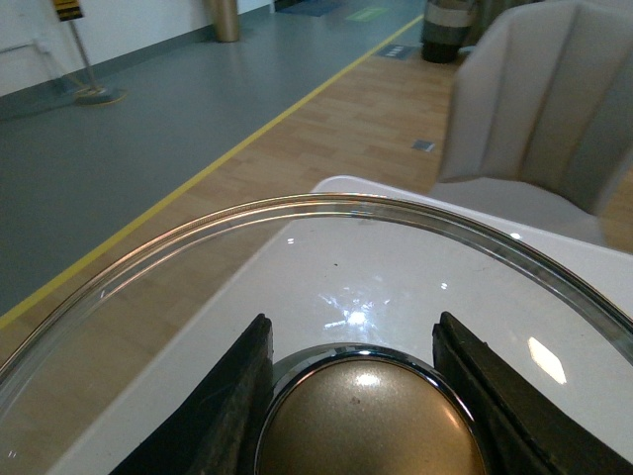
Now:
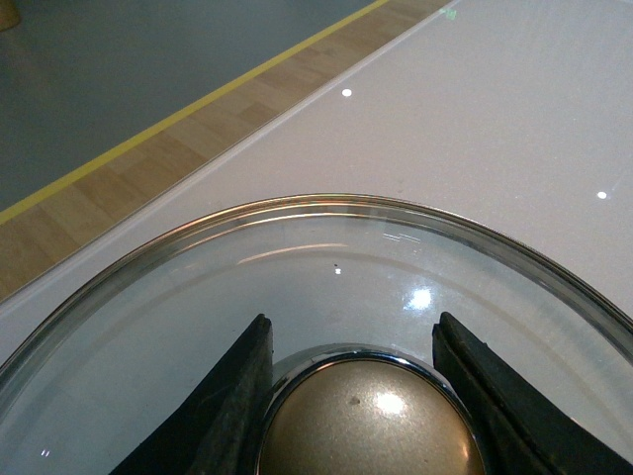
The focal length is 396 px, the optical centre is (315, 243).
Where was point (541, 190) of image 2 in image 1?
hidden
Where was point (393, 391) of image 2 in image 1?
moved
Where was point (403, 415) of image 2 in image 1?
moved
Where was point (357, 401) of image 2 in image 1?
moved
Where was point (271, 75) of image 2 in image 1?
[200, 188]
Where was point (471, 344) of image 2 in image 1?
on the gripper
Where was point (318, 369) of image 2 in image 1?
moved
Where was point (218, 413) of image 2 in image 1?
on the gripper
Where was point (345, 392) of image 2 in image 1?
moved
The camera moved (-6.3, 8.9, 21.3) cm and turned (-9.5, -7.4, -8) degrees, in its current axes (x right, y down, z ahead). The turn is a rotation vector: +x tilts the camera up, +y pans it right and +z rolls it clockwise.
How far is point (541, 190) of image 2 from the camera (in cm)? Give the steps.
Match in image 1: hidden, so can't triangulate
Depth ≈ 22.3 cm
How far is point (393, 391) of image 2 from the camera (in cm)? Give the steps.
Match in image 1: it moved, so can't triangulate
Depth ≈ 7.8 cm
